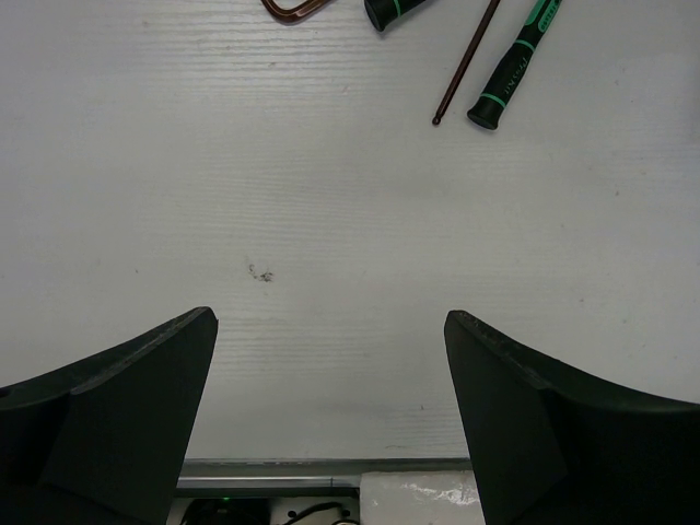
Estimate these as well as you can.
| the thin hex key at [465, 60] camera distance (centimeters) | 25 |
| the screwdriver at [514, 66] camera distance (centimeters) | 24 |
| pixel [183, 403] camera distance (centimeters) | 12 |
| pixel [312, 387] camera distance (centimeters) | 30 |
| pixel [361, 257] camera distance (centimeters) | 28 |
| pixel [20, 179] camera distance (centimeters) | 26 |
